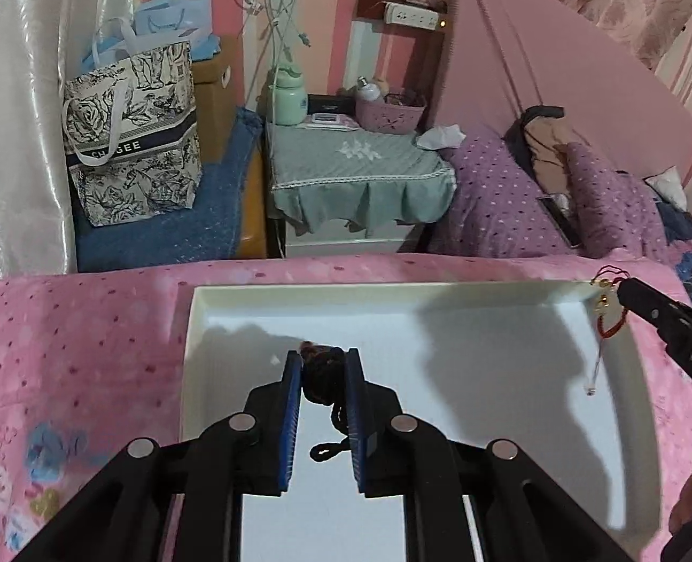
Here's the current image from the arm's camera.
Tell which is farther away: point x=191, y=318 or point x=153, y=456.
A. point x=153, y=456 B. point x=191, y=318
B.
Let me know the depth of point x=527, y=278.
A. 0.136 meters B. 0.425 meters C. 0.751 meters D. 0.240 meters
D.
What is the distance between the camera and point x=295, y=502?
A. 0.143 meters B. 0.214 meters
A.
what is distance of point x=165, y=231 to the camera
A. 0.551 meters B. 0.286 meters
A.
please estimate depth for point x=459, y=151
A. 0.509 meters B. 0.797 meters
B.
